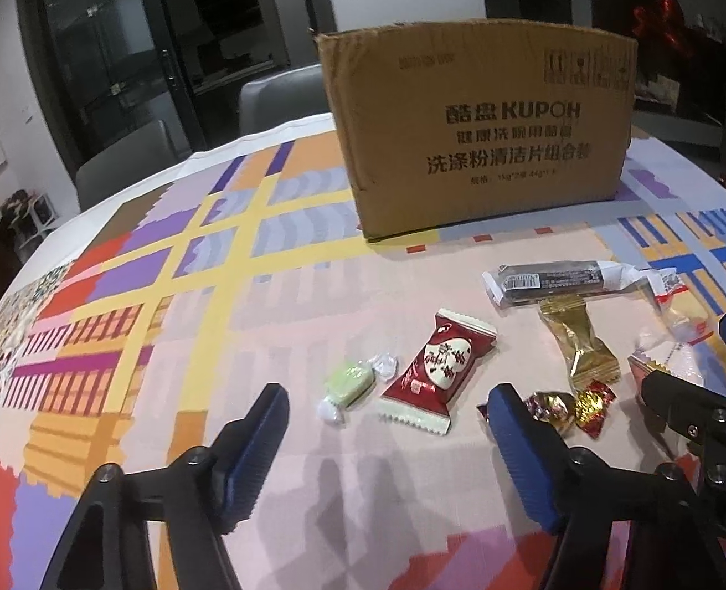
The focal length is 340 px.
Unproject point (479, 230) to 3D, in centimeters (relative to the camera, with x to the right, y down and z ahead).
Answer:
(8.6, -4.9, 24.0)

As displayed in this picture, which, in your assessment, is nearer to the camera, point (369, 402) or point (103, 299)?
point (369, 402)

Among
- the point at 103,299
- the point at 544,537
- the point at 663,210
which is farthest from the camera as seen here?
the point at 103,299

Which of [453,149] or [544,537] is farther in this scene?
[453,149]

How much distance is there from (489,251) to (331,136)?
358 mm

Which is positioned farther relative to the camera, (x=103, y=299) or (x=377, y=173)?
(x=103, y=299)

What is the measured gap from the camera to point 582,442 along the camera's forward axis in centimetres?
12.0

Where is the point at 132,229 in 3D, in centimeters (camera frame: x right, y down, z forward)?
(-34.8, -9.9, 42.1)

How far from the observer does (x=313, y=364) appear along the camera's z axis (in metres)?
0.187

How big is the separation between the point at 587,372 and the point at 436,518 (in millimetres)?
98

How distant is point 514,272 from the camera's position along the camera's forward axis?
0.180m

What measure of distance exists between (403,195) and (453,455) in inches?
6.54

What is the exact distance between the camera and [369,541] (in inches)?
4.52

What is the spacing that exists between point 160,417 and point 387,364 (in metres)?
0.149

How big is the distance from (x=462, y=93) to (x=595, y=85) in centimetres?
10.4

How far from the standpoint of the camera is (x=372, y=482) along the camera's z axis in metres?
0.134

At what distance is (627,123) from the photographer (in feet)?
0.592

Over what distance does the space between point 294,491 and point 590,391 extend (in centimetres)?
14.4

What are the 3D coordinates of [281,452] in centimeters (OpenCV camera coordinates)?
(-4.1, 7.7, 15.2)

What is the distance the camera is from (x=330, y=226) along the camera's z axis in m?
0.282

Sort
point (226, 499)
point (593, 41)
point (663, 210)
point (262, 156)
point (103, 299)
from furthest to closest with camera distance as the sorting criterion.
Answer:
point (262, 156), point (103, 299), point (663, 210), point (593, 41), point (226, 499)

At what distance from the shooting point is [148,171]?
2.307ft

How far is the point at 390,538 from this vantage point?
0.374 ft
